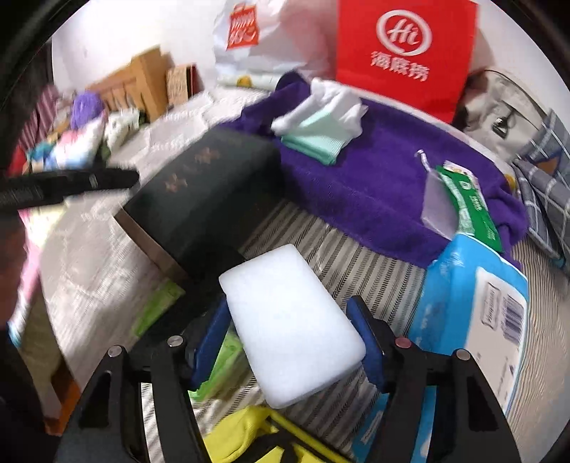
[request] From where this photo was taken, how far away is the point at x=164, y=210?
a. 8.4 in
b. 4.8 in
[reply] b
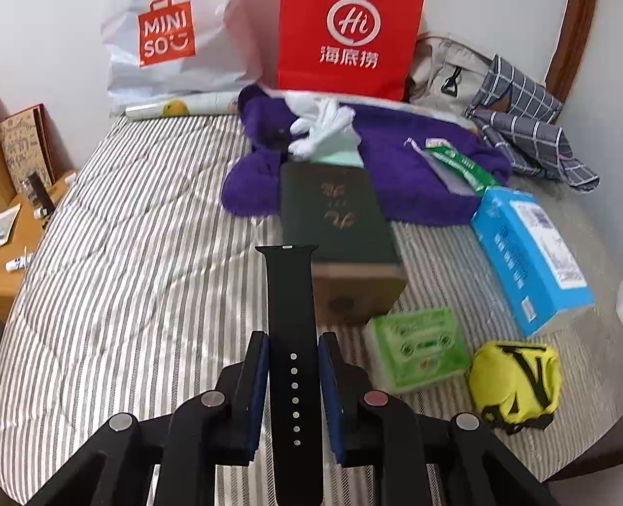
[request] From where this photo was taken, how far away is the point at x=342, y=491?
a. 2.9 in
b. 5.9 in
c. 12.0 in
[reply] b
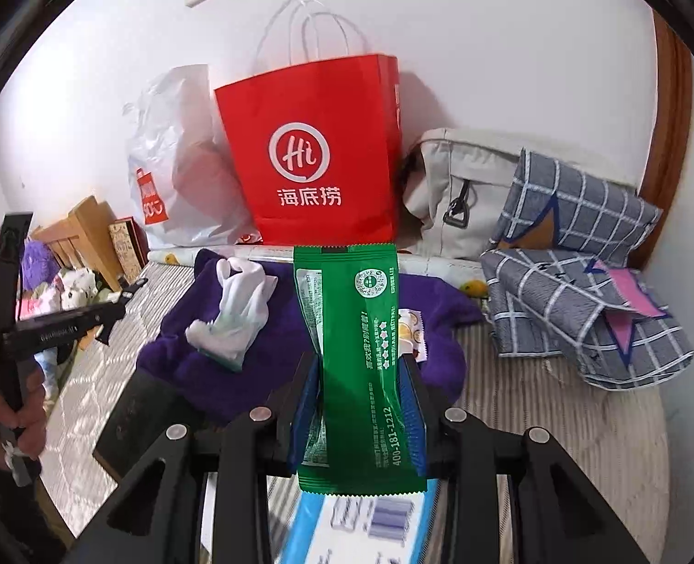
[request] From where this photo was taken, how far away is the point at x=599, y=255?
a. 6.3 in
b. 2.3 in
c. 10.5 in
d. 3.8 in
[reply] c
